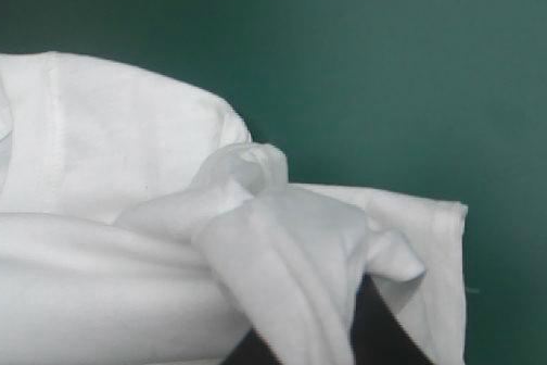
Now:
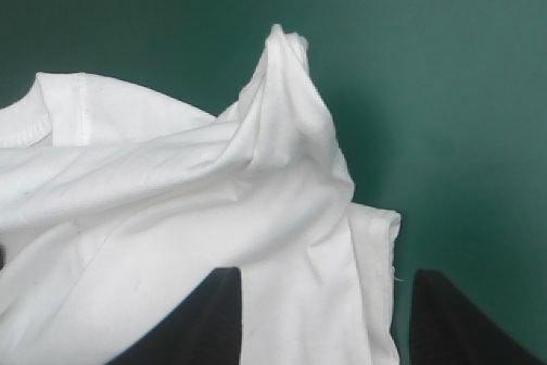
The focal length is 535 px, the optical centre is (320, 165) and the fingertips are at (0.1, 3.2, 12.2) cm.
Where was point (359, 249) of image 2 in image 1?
[422, 250]
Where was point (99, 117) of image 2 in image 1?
[74, 106]
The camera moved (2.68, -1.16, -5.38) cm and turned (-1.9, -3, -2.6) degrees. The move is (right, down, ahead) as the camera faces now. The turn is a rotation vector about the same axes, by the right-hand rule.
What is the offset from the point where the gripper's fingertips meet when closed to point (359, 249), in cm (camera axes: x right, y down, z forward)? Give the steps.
In image 1: (422, 250)
Lens distortion: small
Without the rotation = (422, 250) rotated by (1.9, 3, 2.6) degrees = (447, 238)
Parallax in x = 447 − 359 = 88 px
Pixels from centre = 447 − 320 = 127 px
Depth = (focal length × move right − pixels from centre × move ahead) / parallax = (535 × 2.68 − 127 × (-5.38)) / 88 = (1433.8 − (-683.26)) / 88 = 2117.06 / 88 = 24.1 cm
Right of the camera = (x − centre x) × depth / focal length = (359 − 320) × 24.1 / 535 = 1.8 cm
Down from the camera = (y − centre y) × depth / focal length = (249 − 165) × 24.1 / 535 = 3.8 cm
Offset = (right, down, depth) − fingertips = (1.8, 3.8, 24.1) − (0.1, 3.2, 12.2) = (1.7, 0.6, 11.9) cm
Is that point where the fingertips would close? no
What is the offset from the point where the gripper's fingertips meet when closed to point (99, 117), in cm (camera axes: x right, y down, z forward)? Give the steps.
In image 1: (74, 106)
Lens distortion: small
Without the rotation = (74, 106) rotated by (1.9, 3, 2.6) degrees = (109, 79)
Parallax in y = 79 − 117 = -38 px
Pixels from centre = 79 − 165 = -86 px
Depth = (focal length × move down − pixels from centre × move ahead) / parallax = (535 × (-1.16) − (-86) × (-5.38)) / (-38) = (-620.6 − 462.68) / (-38) = -1083.28 / (-38) = 28.5 cm
Right of the camera = (x − centre x) × depth / focal length = (99 − 320) × 28.5 / 535 = -11.8 cm
Down from the camera = (y − centre y) × depth / focal length = (117 − 165) × 28.5 / 535 = -2.6 cm
Offset = (right, down, depth) − fingertips = (-11.8, -2.6, 28.5) − (0.1, 3.2, 12.2) = (-11.9, -5.8, 16.3) cm
Is that point where the fingertips would close? no
